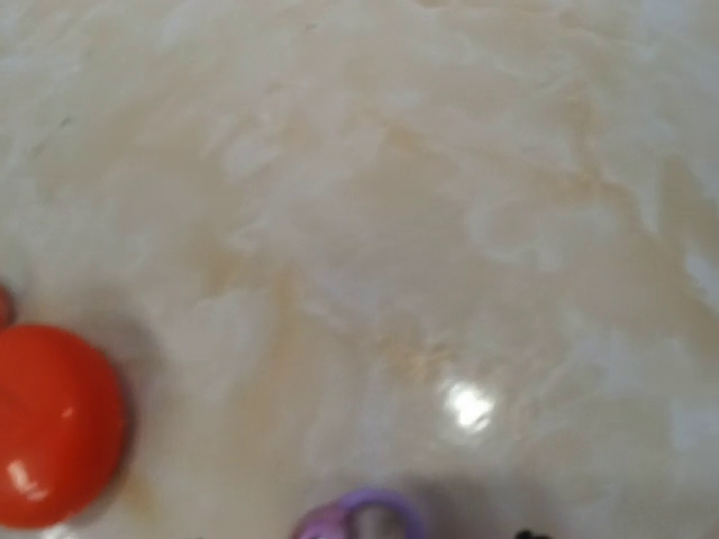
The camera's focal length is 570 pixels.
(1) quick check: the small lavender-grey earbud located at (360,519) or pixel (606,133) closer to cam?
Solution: small lavender-grey earbud located at (360,519)
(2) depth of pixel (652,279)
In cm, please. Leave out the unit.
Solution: 11.9
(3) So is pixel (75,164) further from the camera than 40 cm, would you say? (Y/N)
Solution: N
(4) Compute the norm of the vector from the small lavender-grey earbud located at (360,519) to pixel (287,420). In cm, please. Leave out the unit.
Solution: 2.7
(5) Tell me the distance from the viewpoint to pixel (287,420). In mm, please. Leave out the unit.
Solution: 124
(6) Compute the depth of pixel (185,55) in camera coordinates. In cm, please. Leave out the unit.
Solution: 17.1
